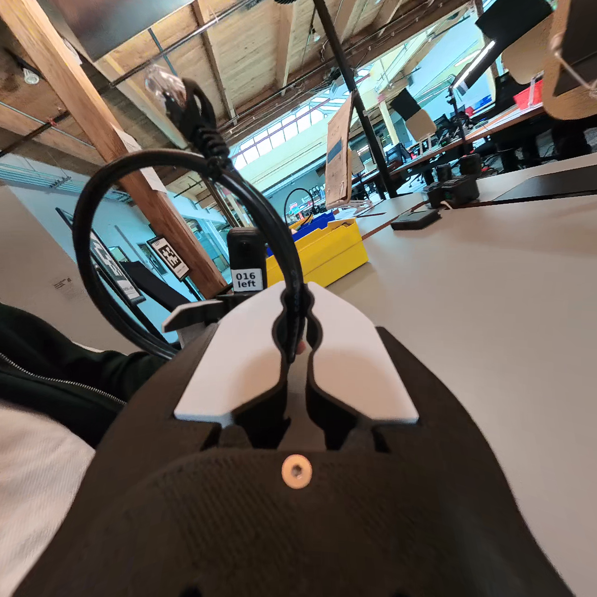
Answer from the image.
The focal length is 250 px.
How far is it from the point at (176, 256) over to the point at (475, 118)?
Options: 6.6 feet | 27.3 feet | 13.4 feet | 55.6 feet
13.4 feet
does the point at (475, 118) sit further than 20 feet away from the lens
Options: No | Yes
No
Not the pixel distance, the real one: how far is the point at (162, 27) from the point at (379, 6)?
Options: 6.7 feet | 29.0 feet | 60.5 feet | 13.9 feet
13.9 feet
